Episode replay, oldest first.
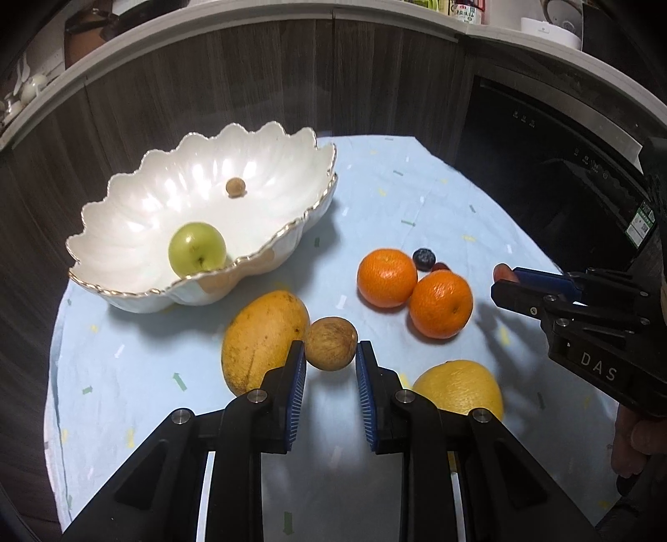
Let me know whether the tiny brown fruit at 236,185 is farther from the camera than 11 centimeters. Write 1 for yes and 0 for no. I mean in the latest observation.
1
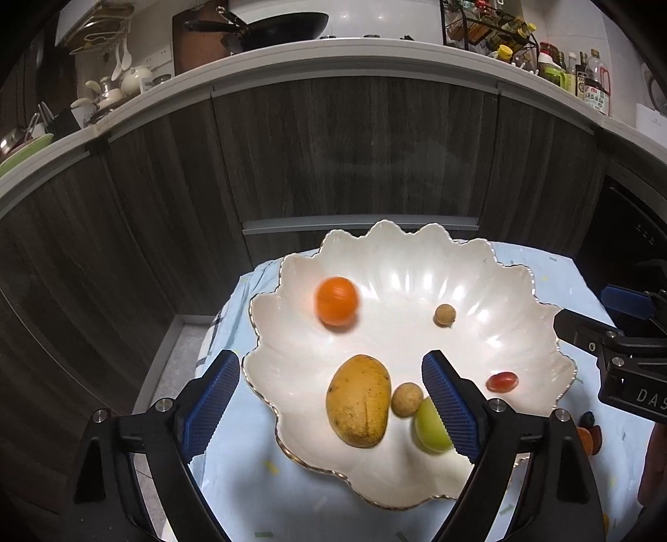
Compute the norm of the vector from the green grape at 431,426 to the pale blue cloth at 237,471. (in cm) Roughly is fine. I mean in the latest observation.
Approximately 15 centimeters.
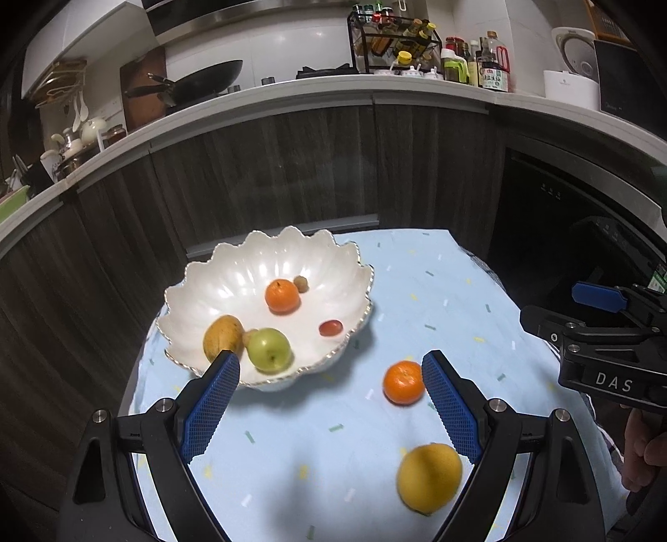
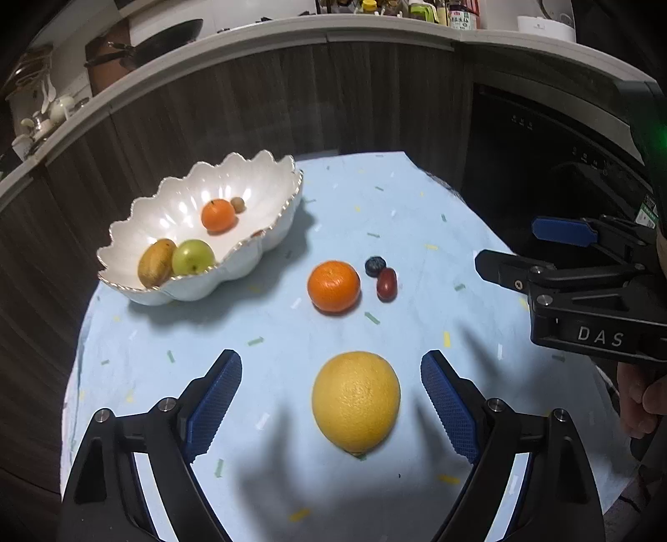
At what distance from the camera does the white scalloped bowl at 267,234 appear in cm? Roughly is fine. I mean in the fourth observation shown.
Approximately 22 centimeters.
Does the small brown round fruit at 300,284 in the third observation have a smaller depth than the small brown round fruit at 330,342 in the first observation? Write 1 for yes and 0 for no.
0
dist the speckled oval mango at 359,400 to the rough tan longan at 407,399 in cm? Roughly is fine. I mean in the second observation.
Approximately 4 centimeters.
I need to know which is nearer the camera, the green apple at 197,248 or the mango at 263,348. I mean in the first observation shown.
The mango.
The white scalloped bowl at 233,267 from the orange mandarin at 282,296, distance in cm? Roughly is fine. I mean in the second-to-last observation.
Approximately 12 centimeters.
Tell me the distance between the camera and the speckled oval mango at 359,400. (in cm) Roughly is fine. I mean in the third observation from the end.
Approximately 17 centimeters.
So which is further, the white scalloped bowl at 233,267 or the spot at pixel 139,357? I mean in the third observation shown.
The spot at pixel 139,357.
